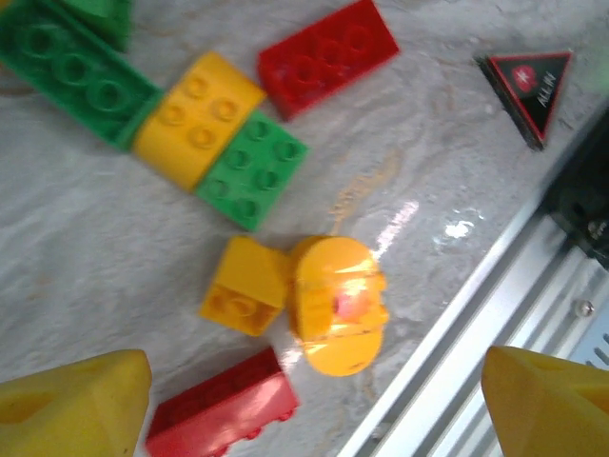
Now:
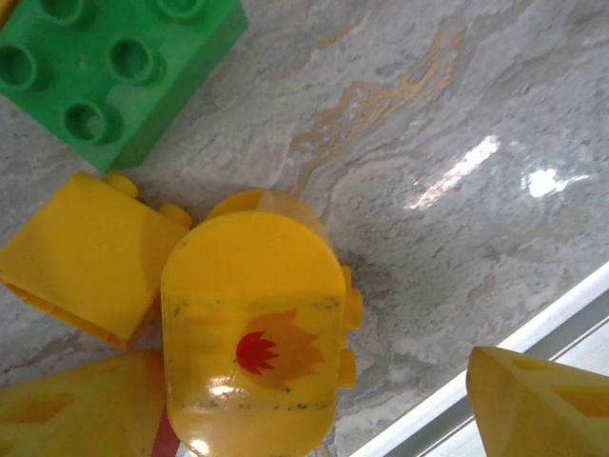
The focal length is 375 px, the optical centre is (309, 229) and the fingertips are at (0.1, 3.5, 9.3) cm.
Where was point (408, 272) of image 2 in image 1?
[394, 269]
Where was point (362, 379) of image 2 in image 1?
[384, 336]
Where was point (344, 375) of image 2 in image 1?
[383, 314]
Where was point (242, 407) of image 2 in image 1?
[339, 337]
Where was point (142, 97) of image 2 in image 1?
[267, 194]
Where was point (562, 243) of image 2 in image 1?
[467, 241]
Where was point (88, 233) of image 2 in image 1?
[250, 263]
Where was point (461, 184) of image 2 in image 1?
[412, 219]
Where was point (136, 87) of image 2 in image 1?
[264, 190]
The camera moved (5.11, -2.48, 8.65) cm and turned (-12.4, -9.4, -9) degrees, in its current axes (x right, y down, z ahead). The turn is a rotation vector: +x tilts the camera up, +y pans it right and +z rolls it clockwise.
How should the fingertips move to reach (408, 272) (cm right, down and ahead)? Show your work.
Match in image 1: (394, 269)
Lens distortion: small
Corrected for the turn = (394, 269) rotated by (12.4, 9.4, 9) degrees = (460, 206)
Shift in y = 206 - 272 = -66 px
Pixels from centre = 206 - 229 = -23 px
Depth = (focal length · move down - pixels from centre · move ahead) / shift = (375 · (-2.48) - (-23) · 8.65) / (-66) = (-930 - (-198.95)) / (-66) = -731.05 / (-66) = 11.1 cm
Right of the camera = (x - centre x) · depth / focal length = (408 - 309) · 11.1 / 375 = 2.9 cm
Down from the camera = (y - centre y) · depth / focal length = (272 - 229) · 11.1 / 375 = 1.3 cm
From the fingertips = (right, down, depth) - fingertips = (2.9, 1.3, 11.1) - (0.1, 3.5, 9.3) = (2.8, -2.2, 1.8) cm
Between the fingers? no
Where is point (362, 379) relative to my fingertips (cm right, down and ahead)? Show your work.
Match in image 1: (384, 336)
Lens distortion: small
Corrected for the turn = (384, 336) rotated by (12.4, 9.4, 9) degrees = (434, 270)
Shift in y = 270 - 379 = -109 px
Pixels from centre = 270 - 229 = 41 px
Depth = (focal length · move down - pixels from centre · move ahead) / shift = (375 · (-2.48) - 41 · 8.65) / (-109) = (-930 - 354.65) / (-109) = -1284.65 / (-109) = 11.8 cm
Right of the camera = (x - centre x) · depth / focal length = (362 - 309) · 11.8 / 375 = 1.7 cm
Down from the camera = (y - centre y) · depth / focal length = (379 - 229) · 11.8 / 375 = 4.7 cm
From the fingertips = (right, down, depth) - fingertips = (1.7, 4.7, 11.8) - (0.1, 3.5, 9.3) = (1.6, 1.2, 2.5) cm
Between the fingers? no
